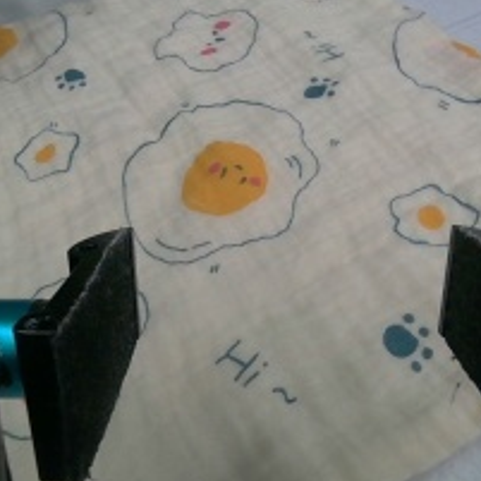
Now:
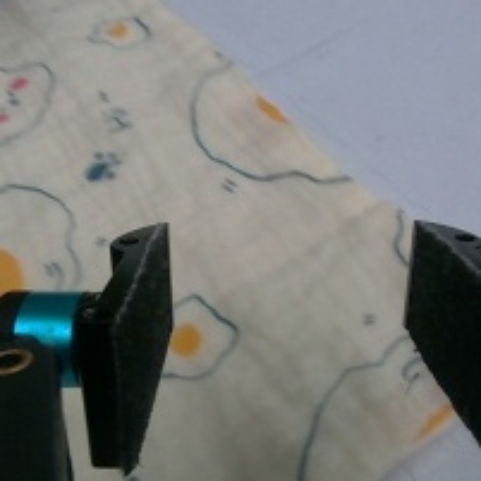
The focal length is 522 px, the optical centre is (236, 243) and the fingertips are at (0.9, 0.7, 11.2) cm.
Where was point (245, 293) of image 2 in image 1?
out of view
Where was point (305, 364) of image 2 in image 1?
out of view
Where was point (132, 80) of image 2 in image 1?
[331, 24]
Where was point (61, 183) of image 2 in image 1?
[281, 99]
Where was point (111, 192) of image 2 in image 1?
[333, 106]
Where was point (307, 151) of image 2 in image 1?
out of view
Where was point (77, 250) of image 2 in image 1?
[313, 148]
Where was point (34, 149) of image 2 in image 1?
[249, 74]
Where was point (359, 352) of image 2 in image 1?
out of view
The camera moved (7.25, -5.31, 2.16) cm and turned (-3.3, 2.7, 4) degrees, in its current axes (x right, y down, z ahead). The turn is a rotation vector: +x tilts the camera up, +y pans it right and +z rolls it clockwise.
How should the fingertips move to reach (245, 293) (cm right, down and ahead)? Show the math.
Same point in image 1: out of view, so can't triangulate
Depth by eye ≈ 16.4 cm
Right of the camera = (x - centre x) · depth / focal length = (245 - 236) · 16.4 / 522 = 0.3 cm
Down from the camera = (y - centre y) · depth / focal length = (293 - 243) · 16.4 / 522 = 1.6 cm
From the fingertips = (right, down, depth) - fingertips = (0.3, 1.6, 16.4) - (0.9, 0.7, 11.2) = (-0.6, 0.9, 5.2) cm
Between the fingers? no
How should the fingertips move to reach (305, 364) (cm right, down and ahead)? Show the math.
Same point in image 1: out of view, so can't triangulate
Depth by eye ≈ 14.9 cm
Right of the camera = (x - centre x) · depth / focal length = (305 - 236) · 14.9 / 522 = 2.0 cm
Down from the camera = (y - centre y) · depth / focal length = (364 - 243) · 14.9 / 522 = 3.5 cm
From the fingertips = (right, down, depth) - fingertips = (2.0, 3.5, 14.9) - (0.9, 0.7, 11.2) = (1.1, 2.8, 3.7) cm
Between the fingers? no
